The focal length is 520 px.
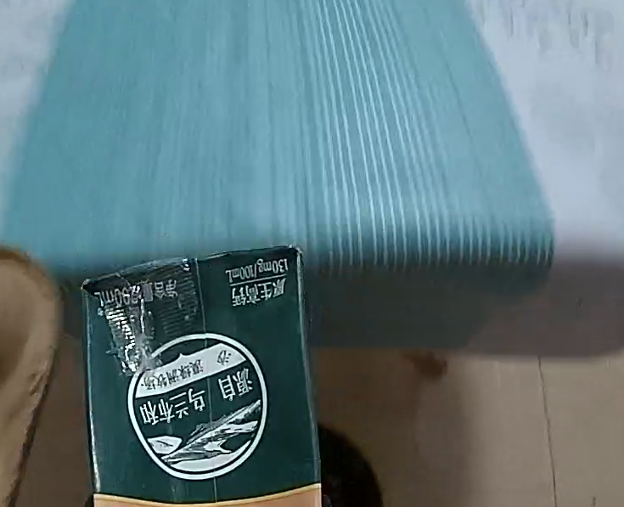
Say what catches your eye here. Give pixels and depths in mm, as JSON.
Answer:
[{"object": "milk carton", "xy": [203, 482], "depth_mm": 81}]

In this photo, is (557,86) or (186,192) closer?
(186,192)

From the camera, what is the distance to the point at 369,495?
1.803 feet

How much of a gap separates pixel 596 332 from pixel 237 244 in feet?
0.526

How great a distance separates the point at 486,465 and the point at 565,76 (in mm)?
720

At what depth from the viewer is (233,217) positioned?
16.6cm

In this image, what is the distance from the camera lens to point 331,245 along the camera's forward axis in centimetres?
16.9

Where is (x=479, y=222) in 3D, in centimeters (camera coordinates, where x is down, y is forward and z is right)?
(-1.3, 17.0, 5.6)

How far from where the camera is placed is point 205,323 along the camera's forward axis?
92 millimetres

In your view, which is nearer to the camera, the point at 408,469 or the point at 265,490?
the point at 265,490

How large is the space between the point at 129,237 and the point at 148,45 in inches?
3.97

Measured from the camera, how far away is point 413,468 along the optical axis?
0.768 meters

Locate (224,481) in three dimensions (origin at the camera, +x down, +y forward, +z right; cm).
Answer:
(3.8, 8.1, -1.4)

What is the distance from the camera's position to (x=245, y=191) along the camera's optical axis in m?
0.171

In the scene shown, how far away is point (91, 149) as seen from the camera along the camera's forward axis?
0.595 ft

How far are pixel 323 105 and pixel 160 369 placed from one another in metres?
0.132

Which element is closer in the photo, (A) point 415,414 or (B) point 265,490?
(B) point 265,490

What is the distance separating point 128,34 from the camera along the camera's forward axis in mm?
215
